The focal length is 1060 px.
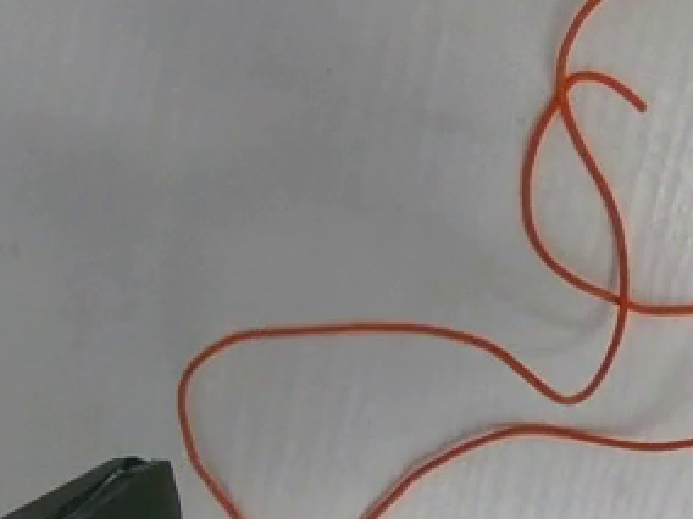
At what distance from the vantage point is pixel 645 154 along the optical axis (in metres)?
0.23

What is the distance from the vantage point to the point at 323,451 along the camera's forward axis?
244 mm

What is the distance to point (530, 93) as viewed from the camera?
227 millimetres

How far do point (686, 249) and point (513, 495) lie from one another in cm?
6.9

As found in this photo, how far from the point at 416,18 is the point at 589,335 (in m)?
0.08

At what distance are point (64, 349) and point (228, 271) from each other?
4.1cm

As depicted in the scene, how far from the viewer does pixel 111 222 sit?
0.24 m

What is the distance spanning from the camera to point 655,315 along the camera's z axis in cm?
23.1

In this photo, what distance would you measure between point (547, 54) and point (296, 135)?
0.06 m

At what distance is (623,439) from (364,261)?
72 mm

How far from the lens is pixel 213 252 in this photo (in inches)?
9.43

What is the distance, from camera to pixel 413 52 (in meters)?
0.23

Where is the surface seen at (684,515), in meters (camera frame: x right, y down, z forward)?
(0.079, 0.060, 0.238)

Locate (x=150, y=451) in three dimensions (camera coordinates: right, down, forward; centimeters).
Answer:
(-4.4, 4.5, 24.8)

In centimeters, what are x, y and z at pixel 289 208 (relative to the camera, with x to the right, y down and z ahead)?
(-1.2, -1.1, 23.6)

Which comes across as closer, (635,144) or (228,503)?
(635,144)

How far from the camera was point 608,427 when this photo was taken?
0.24m

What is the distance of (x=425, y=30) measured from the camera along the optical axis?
0.747 feet

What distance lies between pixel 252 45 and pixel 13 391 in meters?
0.10
